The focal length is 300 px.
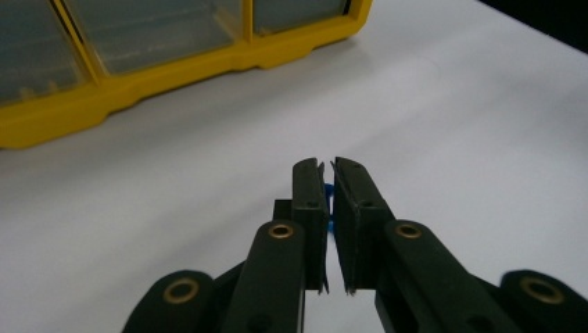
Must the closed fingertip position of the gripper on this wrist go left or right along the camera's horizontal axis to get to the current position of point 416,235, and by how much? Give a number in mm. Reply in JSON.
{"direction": "right", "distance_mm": 19}

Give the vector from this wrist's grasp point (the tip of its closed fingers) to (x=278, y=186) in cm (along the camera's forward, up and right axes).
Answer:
(9.1, -0.6, -2.1)

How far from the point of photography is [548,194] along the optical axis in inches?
8.93

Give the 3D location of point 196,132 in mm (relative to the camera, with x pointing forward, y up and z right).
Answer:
(224, 25, -73)

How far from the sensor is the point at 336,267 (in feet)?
0.579

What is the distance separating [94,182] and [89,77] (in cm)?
7.2

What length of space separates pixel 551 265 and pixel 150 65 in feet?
1.003

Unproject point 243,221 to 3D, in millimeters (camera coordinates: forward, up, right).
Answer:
(186, -34, -31)

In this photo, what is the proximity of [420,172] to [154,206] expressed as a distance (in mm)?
187

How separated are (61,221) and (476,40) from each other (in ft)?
1.452

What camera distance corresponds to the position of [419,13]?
1.278ft

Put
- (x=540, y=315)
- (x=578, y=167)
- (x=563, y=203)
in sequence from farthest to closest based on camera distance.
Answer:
1. (x=578, y=167)
2. (x=563, y=203)
3. (x=540, y=315)

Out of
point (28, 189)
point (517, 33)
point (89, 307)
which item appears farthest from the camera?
point (517, 33)

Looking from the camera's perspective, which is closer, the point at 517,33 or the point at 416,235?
the point at 416,235

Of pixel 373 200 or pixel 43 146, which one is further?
pixel 43 146

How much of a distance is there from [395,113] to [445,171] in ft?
0.219

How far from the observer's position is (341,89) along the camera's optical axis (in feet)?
0.904

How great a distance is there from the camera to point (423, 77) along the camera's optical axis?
303 mm

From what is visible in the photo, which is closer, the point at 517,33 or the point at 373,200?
the point at 373,200

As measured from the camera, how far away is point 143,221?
0.178 m

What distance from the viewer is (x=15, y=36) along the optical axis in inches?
6.53

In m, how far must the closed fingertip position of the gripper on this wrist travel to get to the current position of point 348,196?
0.027

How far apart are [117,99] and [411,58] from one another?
0.923 ft

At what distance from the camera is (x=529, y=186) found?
229 mm

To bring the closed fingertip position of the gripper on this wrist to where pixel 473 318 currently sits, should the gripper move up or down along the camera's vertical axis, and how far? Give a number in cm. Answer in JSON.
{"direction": "down", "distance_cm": 1.7}

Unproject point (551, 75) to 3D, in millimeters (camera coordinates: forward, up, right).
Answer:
(331, 101, 285)

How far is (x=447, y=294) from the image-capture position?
0.172 ft
